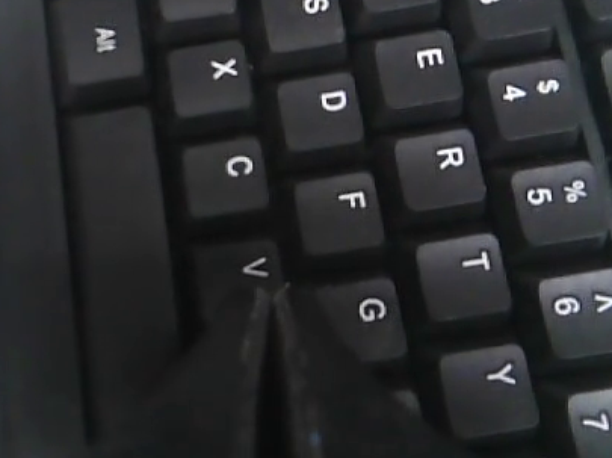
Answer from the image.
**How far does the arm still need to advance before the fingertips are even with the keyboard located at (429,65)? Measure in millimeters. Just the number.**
34

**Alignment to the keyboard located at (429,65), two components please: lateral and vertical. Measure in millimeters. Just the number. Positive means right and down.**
(30, -44)

